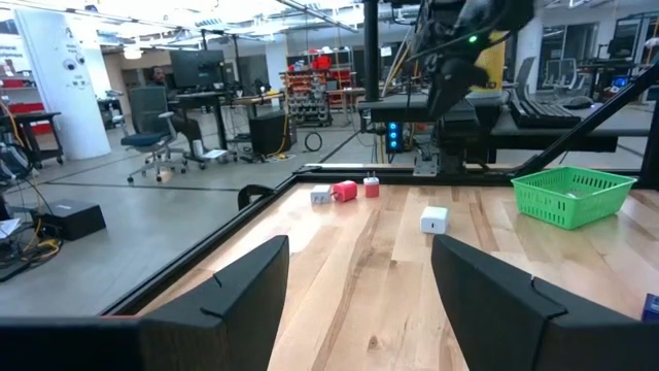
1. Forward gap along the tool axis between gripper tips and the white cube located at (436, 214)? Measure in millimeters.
380 mm
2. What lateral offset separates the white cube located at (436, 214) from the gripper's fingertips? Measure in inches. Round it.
Right: 6 in
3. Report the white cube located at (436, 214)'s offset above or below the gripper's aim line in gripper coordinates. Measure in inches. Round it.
Down: 6 in
